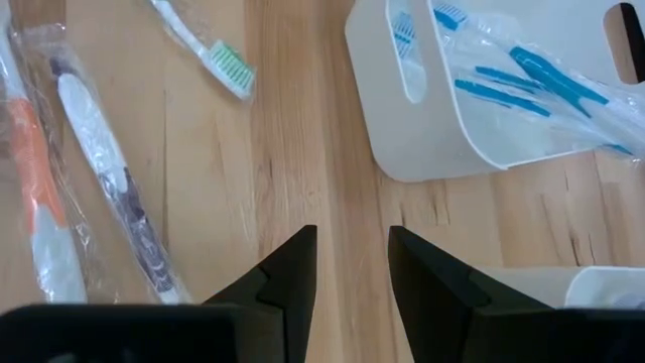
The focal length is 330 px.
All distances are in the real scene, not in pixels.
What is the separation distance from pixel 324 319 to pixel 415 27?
0.156m

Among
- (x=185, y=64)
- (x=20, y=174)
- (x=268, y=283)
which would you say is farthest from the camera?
(x=185, y=64)

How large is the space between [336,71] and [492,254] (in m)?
0.168

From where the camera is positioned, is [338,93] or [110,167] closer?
[110,167]

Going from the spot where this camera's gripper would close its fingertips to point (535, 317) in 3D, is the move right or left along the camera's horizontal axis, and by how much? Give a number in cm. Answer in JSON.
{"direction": "right", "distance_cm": 1.7}

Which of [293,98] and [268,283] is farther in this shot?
[293,98]

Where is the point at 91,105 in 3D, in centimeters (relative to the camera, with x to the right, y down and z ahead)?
(-10.8, -3.6, 15.2)

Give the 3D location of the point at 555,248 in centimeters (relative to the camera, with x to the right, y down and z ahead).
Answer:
(18.4, 5.2, 25.7)

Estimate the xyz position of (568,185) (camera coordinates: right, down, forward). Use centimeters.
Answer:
(20.9, 0.2, 27.5)

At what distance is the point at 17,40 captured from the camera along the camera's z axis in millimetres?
149

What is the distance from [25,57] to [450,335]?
0.203 m

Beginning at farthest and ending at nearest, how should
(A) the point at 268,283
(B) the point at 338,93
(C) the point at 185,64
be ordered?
(B) the point at 338,93 > (C) the point at 185,64 > (A) the point at 268,283

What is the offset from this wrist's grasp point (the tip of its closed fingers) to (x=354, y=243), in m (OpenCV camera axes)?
(0.008, 0.018, 0.086)

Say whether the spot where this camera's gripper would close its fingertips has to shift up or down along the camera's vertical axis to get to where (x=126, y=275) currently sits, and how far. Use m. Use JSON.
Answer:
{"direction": "down", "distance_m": 0.024}

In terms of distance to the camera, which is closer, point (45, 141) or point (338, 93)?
point (45, 141)

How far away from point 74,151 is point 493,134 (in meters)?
0.239

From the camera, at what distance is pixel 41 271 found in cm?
13.8

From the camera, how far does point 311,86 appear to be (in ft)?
0.664

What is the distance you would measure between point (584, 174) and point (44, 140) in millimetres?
381

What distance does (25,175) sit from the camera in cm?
14.2

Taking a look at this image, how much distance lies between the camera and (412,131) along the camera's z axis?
0.537ft

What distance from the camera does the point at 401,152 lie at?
181mm

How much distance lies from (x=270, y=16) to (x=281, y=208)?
0.118 m

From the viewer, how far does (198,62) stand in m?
0.179

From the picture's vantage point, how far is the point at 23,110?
0.145 meters

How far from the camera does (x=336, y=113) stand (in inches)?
8.09

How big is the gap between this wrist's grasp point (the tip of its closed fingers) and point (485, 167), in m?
0.072
